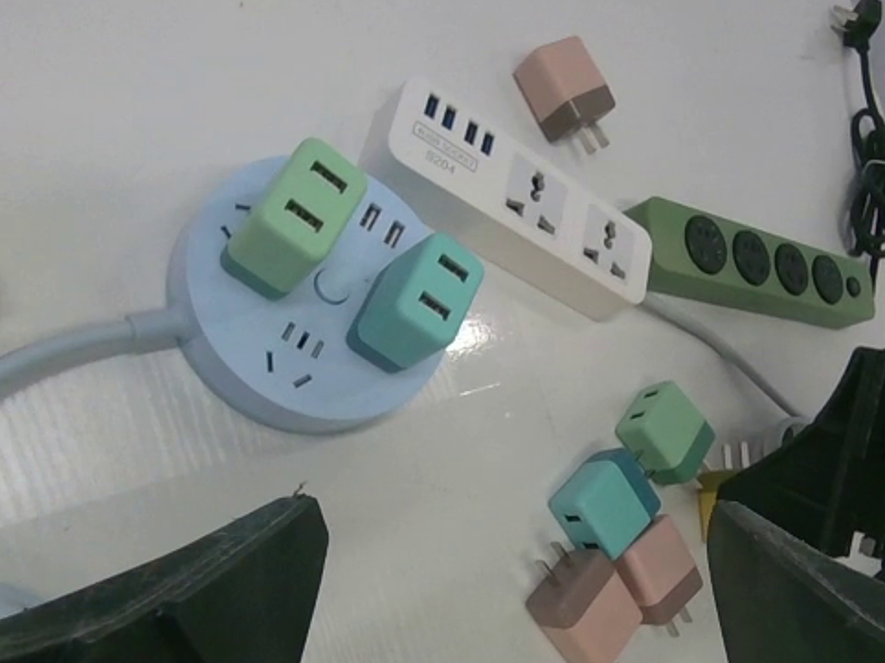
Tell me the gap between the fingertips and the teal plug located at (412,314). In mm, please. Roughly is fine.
118

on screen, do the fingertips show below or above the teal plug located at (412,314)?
below

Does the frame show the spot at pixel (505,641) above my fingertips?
no

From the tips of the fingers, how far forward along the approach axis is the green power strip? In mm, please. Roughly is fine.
271

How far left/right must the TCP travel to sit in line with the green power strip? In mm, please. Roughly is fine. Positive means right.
108

